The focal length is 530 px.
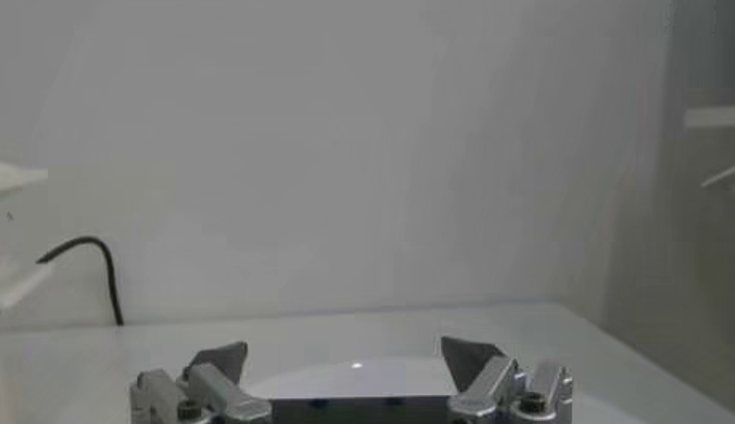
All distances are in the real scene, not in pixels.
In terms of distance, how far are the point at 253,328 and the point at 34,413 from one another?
22.6 cm

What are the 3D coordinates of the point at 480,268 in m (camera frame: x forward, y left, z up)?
(0.658, -0.138, -0.070)

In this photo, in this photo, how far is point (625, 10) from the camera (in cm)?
65.1

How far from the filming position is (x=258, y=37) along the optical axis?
56.8cm

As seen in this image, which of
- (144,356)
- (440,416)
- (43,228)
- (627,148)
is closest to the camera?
(440,416)

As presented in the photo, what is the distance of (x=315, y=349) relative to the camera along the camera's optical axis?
0.51 metres

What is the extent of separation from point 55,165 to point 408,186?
391 mm

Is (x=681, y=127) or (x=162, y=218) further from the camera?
(x=681, y=127)

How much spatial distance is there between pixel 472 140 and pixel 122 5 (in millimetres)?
409

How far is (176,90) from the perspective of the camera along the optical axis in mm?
558

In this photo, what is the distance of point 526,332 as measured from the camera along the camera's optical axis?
1.821ft

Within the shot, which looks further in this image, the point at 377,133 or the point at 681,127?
the point at 681,127

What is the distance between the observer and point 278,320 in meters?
0.58

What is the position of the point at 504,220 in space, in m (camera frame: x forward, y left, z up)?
(0.657, -0.166, -0.011)

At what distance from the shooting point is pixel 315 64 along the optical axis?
1.918 ft

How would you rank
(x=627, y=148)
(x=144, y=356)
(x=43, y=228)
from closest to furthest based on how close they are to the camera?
(x=144, y=356)
(x=43, y=228)
(x=627, y=148)

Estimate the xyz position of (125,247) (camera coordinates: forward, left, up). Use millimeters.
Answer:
(569, 271, -39)

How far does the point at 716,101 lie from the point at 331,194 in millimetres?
501

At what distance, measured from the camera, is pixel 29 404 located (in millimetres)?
397

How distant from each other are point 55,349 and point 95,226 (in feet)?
0.45

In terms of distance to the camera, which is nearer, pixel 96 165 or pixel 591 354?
pixel 591 354

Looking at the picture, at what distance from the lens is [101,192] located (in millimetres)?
556

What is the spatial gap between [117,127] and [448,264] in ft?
1.34
